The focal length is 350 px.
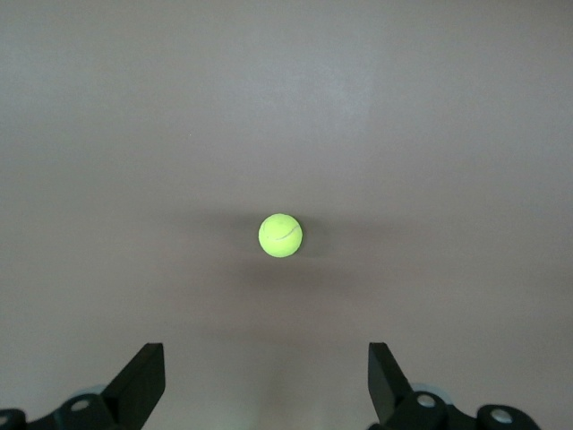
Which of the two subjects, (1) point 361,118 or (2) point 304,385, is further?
(2) point 304,385

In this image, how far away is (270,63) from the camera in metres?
0.499

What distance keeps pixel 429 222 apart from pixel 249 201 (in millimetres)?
283

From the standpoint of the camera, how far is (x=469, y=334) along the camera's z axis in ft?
1.896

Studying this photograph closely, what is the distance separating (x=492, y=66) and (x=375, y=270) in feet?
1.115

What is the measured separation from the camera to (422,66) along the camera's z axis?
1.601ft

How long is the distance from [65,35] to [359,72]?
17.08 inches

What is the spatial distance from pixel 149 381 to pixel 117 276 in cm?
51.3

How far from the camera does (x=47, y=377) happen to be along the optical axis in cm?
64.7

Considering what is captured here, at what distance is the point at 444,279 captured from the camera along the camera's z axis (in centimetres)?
55.8

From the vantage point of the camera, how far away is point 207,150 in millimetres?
533

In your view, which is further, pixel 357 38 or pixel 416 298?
pixel 416 298

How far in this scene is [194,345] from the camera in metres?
0.612

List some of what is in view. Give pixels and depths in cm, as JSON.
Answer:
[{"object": "ball", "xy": [279, 235], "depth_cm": 49.7}]

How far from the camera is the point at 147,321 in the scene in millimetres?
606

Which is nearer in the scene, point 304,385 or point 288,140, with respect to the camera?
point 288,140

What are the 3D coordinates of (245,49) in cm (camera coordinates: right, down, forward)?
(-6.3, -24.3, 49.7)

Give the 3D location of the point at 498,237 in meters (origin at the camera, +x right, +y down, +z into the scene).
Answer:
(0.326, 0.030, 0.538)
